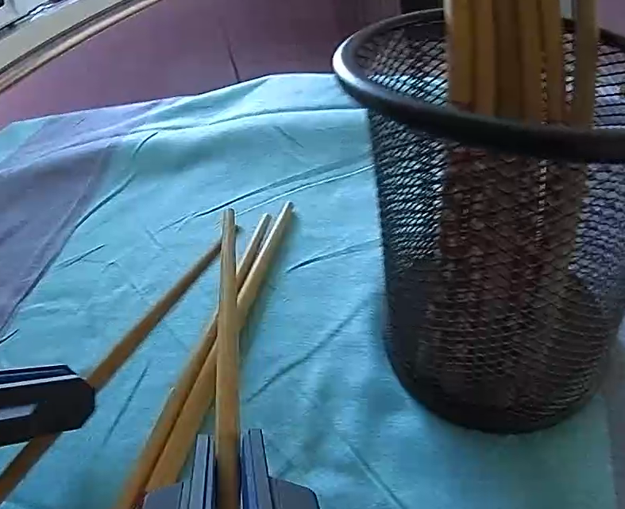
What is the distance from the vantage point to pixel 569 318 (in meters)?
0.101

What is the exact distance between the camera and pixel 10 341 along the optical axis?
177mm

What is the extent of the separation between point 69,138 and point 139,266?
210mm

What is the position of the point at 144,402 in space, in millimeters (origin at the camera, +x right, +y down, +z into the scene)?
(-54, 48, 146)

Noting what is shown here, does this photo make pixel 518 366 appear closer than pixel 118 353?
Yes

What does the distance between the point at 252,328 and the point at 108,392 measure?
0.055 metres

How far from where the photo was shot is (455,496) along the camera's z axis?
0.113m

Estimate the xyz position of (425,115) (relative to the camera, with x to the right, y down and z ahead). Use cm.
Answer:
(2.0, -2.4, 8.0)

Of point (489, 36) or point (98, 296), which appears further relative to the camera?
point (98, 296)

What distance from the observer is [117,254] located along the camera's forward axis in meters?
0.208

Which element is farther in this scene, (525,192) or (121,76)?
(121,76)

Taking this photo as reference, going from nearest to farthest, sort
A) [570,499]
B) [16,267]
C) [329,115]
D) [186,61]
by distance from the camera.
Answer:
[570,499]
[16,267]
[329,115]
[186,61]

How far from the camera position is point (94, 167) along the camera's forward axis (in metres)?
0.275

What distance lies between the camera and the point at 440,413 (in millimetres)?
131

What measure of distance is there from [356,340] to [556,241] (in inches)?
3.18

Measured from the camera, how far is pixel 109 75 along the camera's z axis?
76.2 cm

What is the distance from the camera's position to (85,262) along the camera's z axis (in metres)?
0.209

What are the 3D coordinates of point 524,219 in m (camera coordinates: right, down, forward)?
(0.040, -0.008, 0.087)

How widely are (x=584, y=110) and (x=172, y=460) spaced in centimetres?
14.8

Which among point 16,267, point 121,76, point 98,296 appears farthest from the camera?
point 121,76

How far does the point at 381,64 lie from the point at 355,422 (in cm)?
9.7

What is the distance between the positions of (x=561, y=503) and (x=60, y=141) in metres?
0.391

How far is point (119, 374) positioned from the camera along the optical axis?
15.6cm
